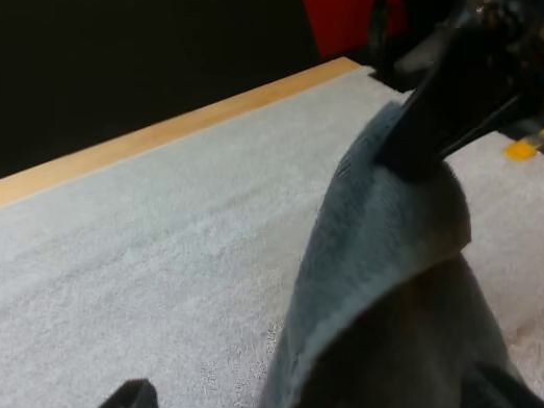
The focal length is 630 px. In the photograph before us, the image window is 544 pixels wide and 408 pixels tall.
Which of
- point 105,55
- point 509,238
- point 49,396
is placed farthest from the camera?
point 105,55

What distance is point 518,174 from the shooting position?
0.655m

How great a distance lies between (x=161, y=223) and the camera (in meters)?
0.559

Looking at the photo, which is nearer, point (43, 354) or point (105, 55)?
point (43, 354)

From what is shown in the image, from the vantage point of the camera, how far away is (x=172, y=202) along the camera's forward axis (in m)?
0.584

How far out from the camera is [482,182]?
0.640m

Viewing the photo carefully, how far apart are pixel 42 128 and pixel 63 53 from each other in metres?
0.091

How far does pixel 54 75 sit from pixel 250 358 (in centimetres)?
46.0

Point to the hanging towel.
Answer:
[382, 306]

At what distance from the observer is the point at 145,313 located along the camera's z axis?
0.481 metres

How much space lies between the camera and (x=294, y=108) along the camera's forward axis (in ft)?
2.456

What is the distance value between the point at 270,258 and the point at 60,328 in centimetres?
17.5

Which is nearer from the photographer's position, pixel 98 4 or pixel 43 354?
pixel 43 354

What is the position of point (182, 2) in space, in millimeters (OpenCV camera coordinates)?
(-113, -255, 816)

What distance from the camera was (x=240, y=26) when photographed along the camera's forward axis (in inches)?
34.70

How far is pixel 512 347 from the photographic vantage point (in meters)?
0.473

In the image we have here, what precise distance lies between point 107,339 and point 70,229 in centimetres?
12.2

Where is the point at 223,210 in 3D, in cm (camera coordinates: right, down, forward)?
(-4.5, 0.6, 58.1)
